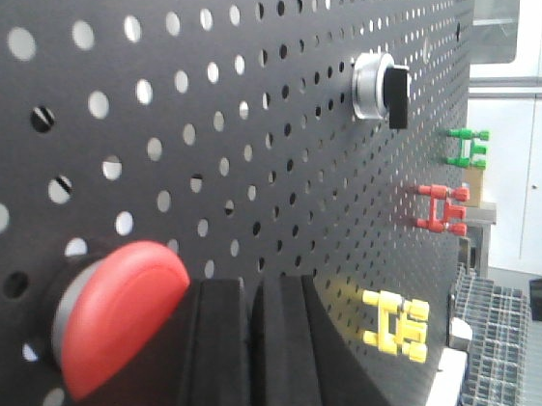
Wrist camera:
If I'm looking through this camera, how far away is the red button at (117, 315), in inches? 4.6 inches
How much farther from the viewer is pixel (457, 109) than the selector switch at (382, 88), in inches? 12.4 inches
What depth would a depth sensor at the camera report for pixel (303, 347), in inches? 3.3 inches
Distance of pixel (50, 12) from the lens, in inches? 4.2 inches
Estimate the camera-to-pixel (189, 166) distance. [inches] 6.1 inches
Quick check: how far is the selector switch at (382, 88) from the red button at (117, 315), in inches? 7.9 inches
